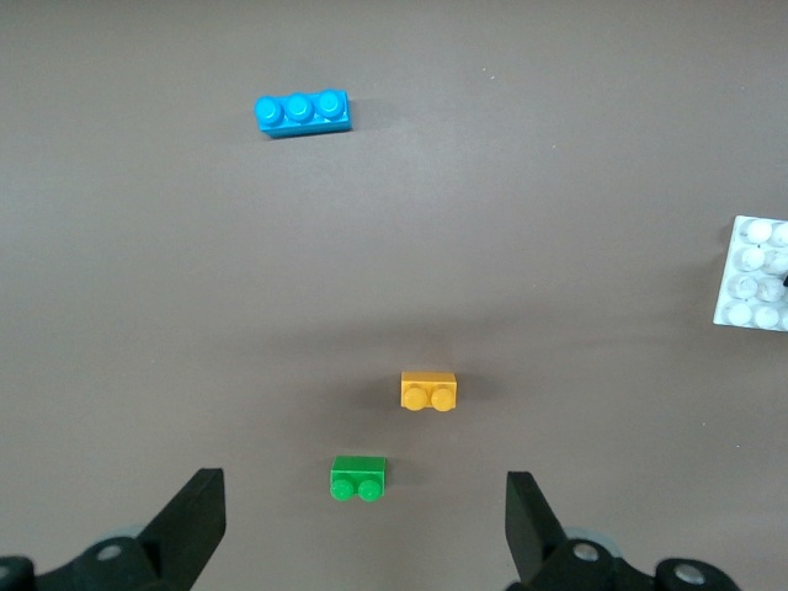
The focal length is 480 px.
- To drag a selection box from the center of the orange-yellow block located at (425, 388) to the center of the blue brick located at (299, 113) in top-origin pixel coordinates, would the y displacement be positive or negative?
A. negative B. positive
- A.
- To guide a person at the camera from the blue brick located at (299, 113) to the orange-yellow block located at (425, 388), do I say go left or right?
A. left B. right
- B.
